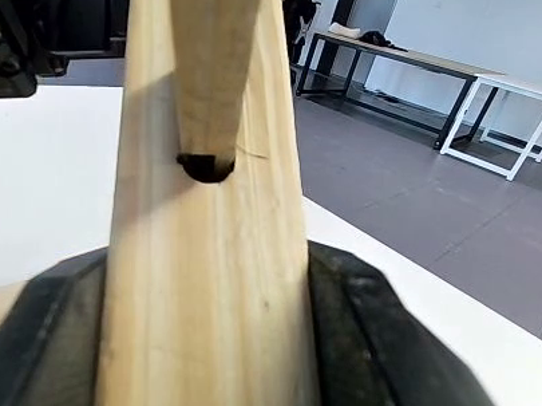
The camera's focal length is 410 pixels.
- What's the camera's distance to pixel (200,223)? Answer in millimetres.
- 85 mm.
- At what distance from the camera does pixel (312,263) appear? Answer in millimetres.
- 87 mm.
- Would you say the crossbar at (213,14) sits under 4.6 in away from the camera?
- Yes.
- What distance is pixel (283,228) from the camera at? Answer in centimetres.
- 8.9 cm.
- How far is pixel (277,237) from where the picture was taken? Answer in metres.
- 0.088 m.
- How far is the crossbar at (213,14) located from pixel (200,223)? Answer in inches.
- 1.7 in.
